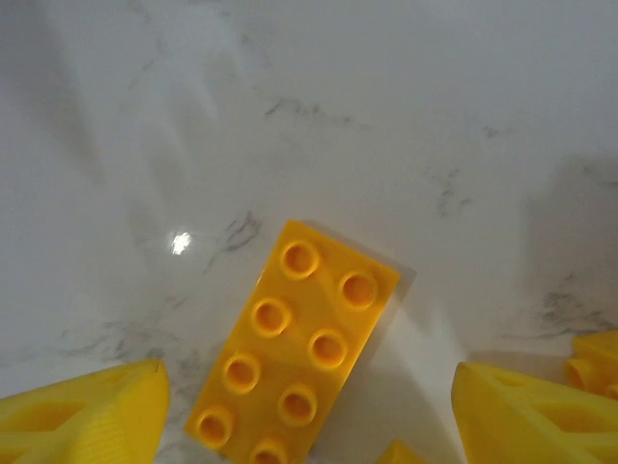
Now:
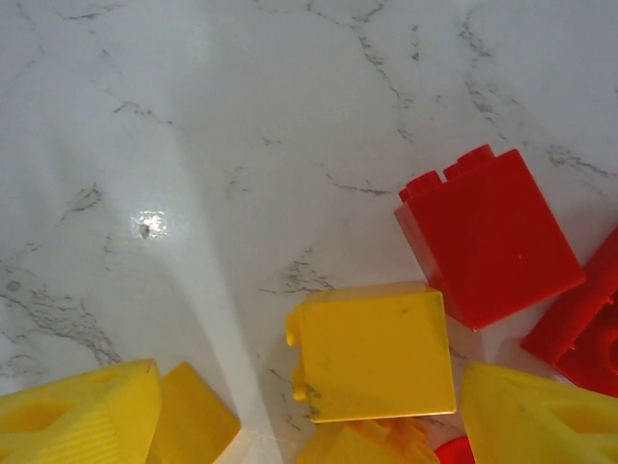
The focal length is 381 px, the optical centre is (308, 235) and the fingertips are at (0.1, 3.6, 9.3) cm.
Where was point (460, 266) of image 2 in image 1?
out of view
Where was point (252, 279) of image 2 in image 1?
[488, 324]
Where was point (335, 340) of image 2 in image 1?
out of view
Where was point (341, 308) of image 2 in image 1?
out of view
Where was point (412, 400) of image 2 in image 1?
out of view
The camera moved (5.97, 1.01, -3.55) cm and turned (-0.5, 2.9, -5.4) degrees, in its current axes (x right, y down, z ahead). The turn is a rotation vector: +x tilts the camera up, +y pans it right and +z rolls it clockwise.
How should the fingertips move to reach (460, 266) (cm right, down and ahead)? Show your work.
In image 1: out of view, so can't triangulate
Estimated depth ≈ 9.8 cm
Right of the camera = (x − centre x) × depth ÷ focal length = (460 − 308) × 9.8 ÷ 381 = 3.9 cm
Down from the camera = (y − centre y) × depth ÷ focal length = (266 − 235) × 9.8 ÷ 381 = 0.8 cm
Offset = (right, down, depth) − fingertips = (3.9, 0.8, 9.8) − (0.1, 3.6, 9.3) = (3.8, -2.8, 0.5) cm
Is that point where the fingertips would close? no
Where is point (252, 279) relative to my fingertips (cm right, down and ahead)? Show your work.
In image 1: (488, 324)
Lens distortion: small
Without the rotation = (488, 324) rotated by (0.5, -2.9, 5.4) degrees = (456, 334)
Shift in x = 456 − 252 = 204 px
Pixels from centre = 456 − 308 = 148 px
Depth = (focal length × move right − pixels from centre × move ahead) ÷ shift = (381 × 5.97 − 148 × (-3.55)) ÷ 204 = (2274.57 − (-525.4)) ÷ 204 = 2799.97 ÷ 204 = 13.7 cm
Right of the camera = (x − centre x) × depth ÷ focal length = (252 − 308) × 13.7 ÷ 381 = -2.0 cm
Down from the camera = (y − centre y) × depth ÷ focal length = (279 − 235) × 13.7 ÷ 381 = 1.6 cm
Offset = (right, down, depth) − fingertips = (-2.0, 1.6, 13.7) − (0.1, 3.6, 9.3) = (-2.1, -2.0, 4.4) cm
Is that point where the fingertips would close? no
